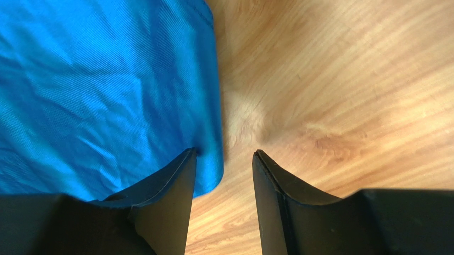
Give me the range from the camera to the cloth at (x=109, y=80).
151 millimeters
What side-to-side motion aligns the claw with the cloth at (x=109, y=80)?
Left by 76 millimeters
